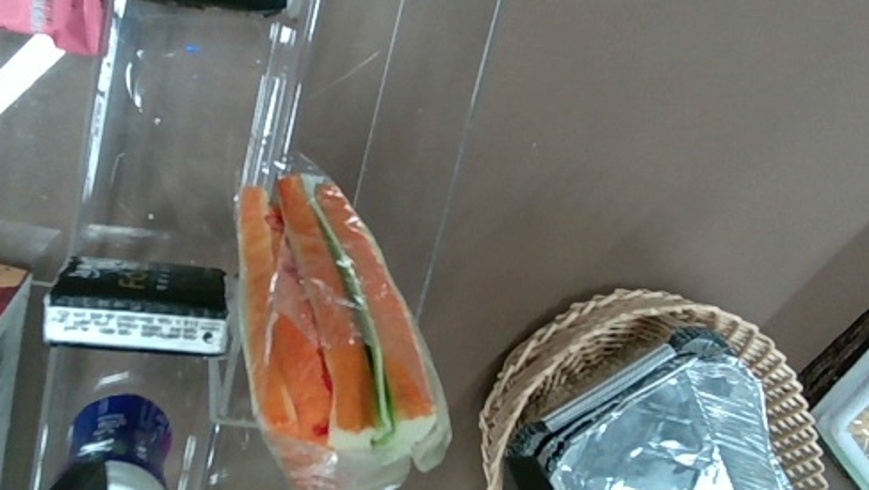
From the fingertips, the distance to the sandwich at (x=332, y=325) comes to 6.5 cm.
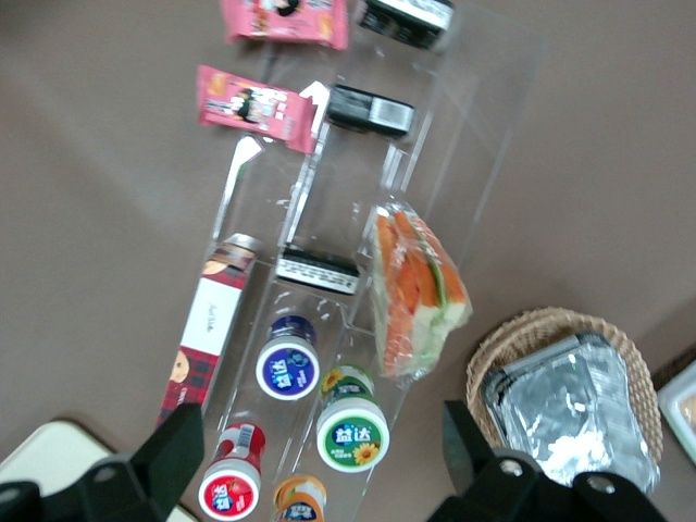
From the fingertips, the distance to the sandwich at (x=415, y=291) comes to 14.3 cm.
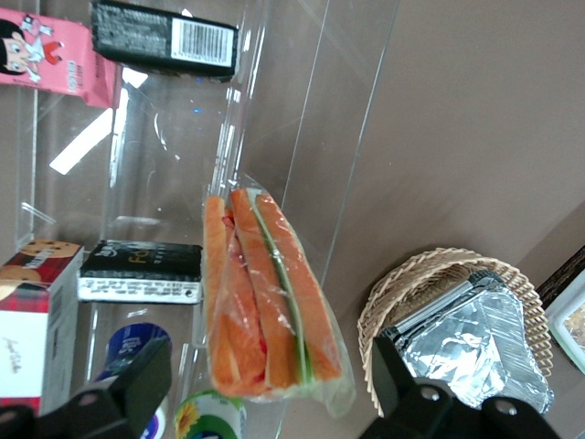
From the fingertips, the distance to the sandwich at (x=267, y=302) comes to 1.8 cm.
